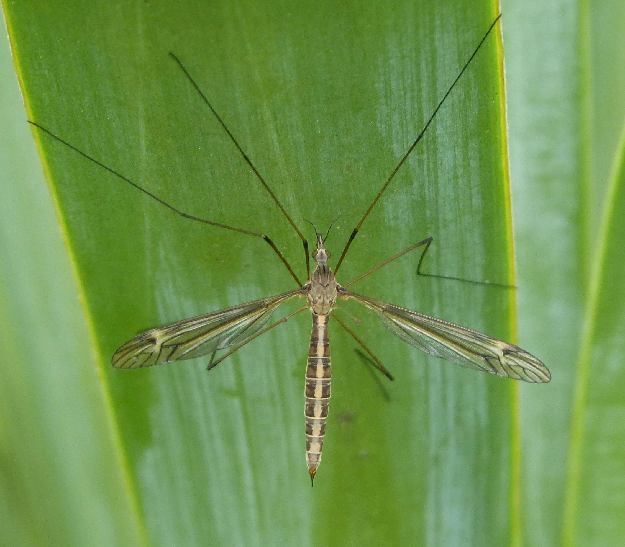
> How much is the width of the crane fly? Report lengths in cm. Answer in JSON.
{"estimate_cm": 5.2}
